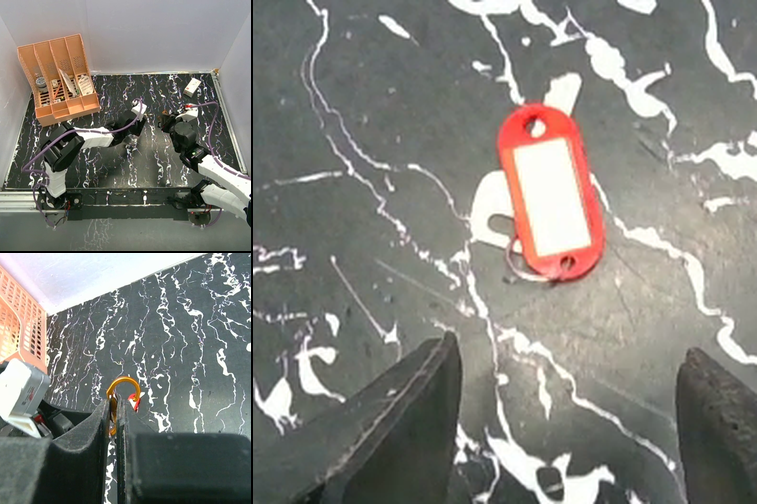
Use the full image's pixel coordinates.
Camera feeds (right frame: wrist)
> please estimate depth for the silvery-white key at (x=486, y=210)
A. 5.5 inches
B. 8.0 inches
B.
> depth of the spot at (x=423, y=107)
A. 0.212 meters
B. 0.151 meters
A.
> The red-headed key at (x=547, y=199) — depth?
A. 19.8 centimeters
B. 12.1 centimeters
A.
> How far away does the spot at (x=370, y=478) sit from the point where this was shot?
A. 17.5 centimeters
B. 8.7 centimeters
B.
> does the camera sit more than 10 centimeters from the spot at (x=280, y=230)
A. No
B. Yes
B.
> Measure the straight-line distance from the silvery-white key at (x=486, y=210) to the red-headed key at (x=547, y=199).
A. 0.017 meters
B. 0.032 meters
A.
